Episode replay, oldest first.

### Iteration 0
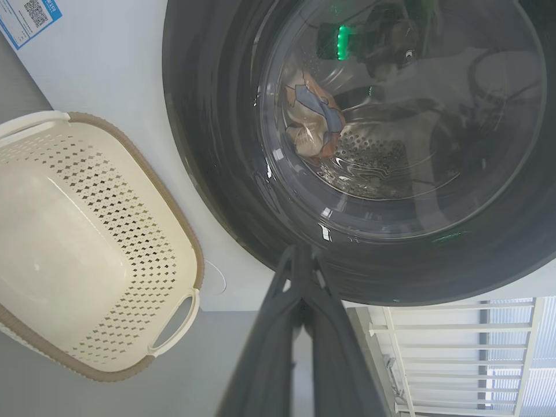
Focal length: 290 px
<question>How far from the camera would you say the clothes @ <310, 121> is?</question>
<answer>377 millimeters</answer>

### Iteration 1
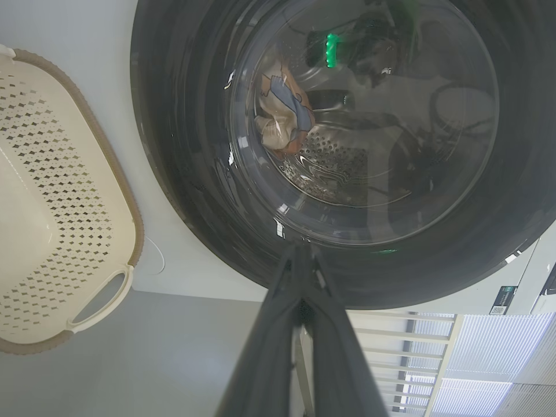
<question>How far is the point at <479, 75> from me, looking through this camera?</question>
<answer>235 millimeters</answer>
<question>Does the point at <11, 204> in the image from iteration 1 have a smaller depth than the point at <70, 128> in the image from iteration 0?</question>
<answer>No</answer>
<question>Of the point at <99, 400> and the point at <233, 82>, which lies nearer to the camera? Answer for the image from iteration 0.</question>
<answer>The point at <233, 82></answer>
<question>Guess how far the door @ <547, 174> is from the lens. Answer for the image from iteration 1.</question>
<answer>223 millimeters</answer>
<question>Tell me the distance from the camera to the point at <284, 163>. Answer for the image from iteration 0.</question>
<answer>366 millimeters</answer>
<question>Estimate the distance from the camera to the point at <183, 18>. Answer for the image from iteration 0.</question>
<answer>255 millimeters</answer>
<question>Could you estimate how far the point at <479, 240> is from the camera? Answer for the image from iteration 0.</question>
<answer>296 millimeters</answer>
